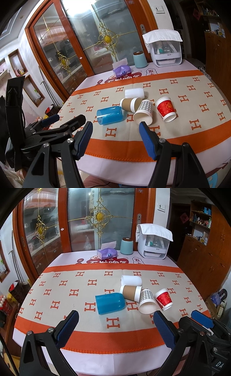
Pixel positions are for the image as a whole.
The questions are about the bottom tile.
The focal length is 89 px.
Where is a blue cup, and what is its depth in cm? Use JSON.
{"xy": [110, 303], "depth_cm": 30.8}
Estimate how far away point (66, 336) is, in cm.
7.2
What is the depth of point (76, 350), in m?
0.212
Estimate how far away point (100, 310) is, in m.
0.303
